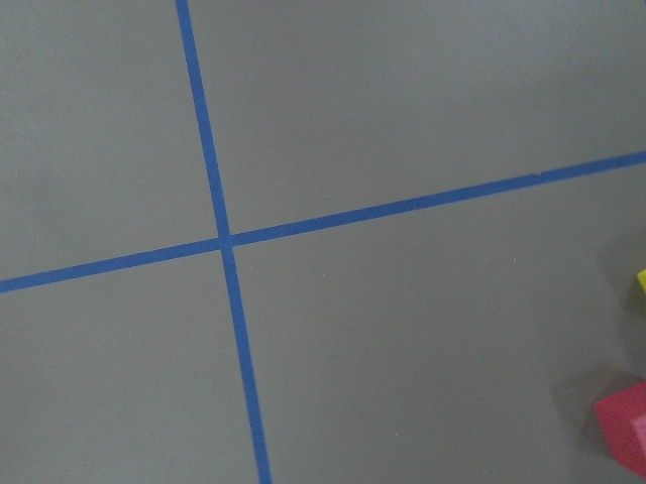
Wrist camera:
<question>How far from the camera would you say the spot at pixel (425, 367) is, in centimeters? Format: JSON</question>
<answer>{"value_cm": 38.5}</answer>
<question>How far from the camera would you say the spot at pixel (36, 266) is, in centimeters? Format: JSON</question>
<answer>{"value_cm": 38.8}</answer>
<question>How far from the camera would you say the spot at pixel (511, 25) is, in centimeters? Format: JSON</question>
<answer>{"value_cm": 40.7}</answer>
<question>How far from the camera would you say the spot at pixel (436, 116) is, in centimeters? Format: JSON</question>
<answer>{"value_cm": 40.1}</answer>
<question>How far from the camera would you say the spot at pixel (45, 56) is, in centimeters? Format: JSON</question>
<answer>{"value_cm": 40.0}</answer>
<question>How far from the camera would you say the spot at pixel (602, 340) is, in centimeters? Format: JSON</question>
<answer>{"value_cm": 38.8}</answer>
